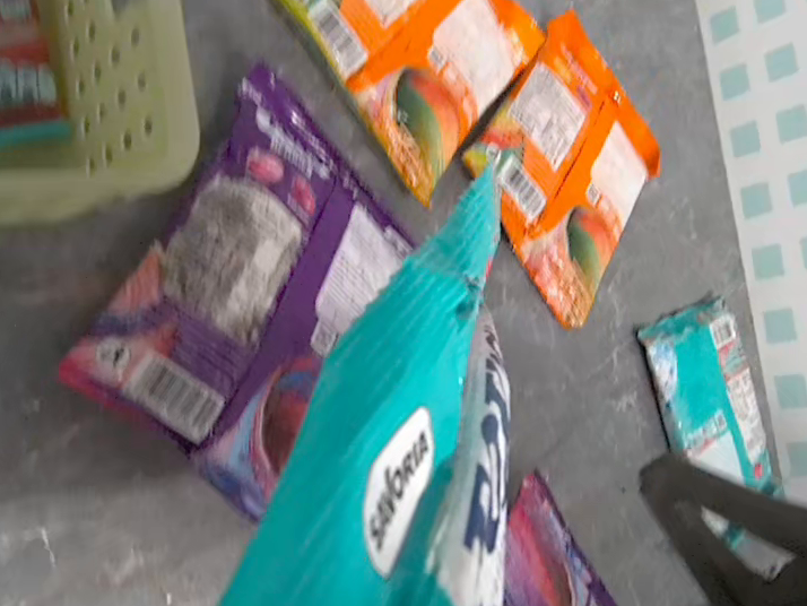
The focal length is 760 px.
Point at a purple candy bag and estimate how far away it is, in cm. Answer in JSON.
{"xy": [280, 251], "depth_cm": 33.3}
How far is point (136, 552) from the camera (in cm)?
29.2
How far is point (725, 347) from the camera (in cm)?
59.7
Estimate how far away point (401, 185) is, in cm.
42.7
